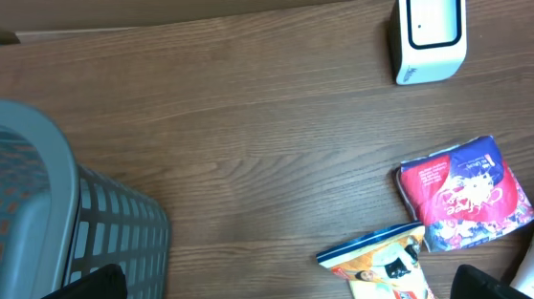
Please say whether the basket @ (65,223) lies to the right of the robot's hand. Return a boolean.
False

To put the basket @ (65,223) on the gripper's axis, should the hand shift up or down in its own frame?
Down.

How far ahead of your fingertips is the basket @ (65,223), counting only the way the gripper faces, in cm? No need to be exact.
Approximately 9 centimeters.

